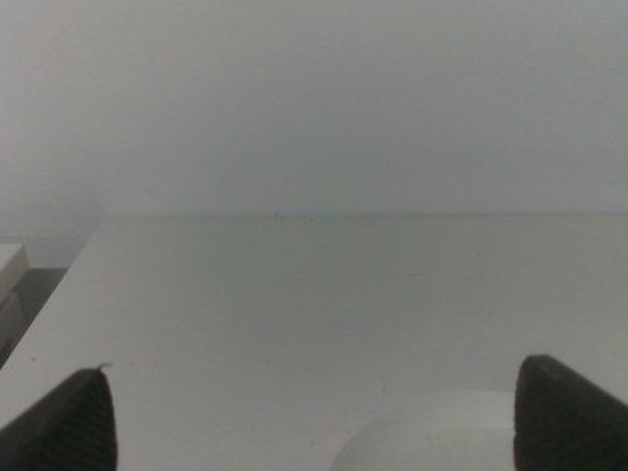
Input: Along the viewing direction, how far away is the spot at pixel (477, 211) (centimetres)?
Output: 65 centimetres.
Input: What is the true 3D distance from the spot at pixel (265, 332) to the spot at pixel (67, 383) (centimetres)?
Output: 37 centimetres.
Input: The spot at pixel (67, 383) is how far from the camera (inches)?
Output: 4 inches.
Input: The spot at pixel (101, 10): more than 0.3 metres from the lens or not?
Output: Yes.
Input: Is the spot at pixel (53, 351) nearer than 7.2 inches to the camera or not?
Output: No.
